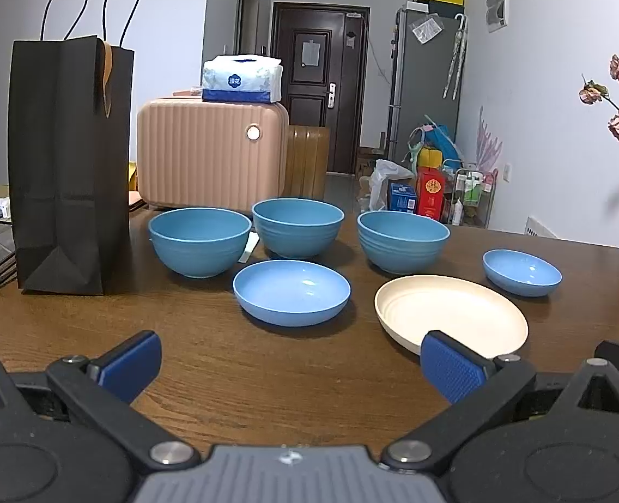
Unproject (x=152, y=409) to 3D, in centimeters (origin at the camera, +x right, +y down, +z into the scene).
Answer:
(-13.6, 14.0, 31.9)

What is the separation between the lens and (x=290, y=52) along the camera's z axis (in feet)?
15.005

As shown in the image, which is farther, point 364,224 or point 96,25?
point 96,25

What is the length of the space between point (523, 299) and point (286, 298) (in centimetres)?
37.1

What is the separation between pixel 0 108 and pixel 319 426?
413.2cm

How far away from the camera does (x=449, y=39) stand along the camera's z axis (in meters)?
2.807

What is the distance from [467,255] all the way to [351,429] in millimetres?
504

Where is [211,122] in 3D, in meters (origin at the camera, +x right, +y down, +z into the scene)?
(-0.190, -0.250, 0.748)

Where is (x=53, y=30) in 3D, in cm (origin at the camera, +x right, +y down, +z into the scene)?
(-217.1, -186.2, 256.8)

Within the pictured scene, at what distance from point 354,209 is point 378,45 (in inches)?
90.16

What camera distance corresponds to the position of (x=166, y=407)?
325 mm

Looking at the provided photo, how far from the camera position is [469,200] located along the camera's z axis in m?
2.121

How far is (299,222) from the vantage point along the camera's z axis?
723mm

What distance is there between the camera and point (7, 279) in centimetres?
47.5

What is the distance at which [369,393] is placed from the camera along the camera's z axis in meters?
0.371

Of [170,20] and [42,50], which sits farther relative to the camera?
[170,20]

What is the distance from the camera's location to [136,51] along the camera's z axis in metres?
2.629

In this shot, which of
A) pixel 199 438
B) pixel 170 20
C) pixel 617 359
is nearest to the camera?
pixel 199 438

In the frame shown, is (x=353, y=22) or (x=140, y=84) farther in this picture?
(x=353, y=22)

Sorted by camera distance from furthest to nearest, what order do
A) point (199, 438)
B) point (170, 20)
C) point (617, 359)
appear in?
point (170, 20) > point (617, 359) > point (199, 438)

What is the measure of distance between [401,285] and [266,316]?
19.8 cm

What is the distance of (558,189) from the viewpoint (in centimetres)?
141.8

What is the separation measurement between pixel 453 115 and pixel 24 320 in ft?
10.737
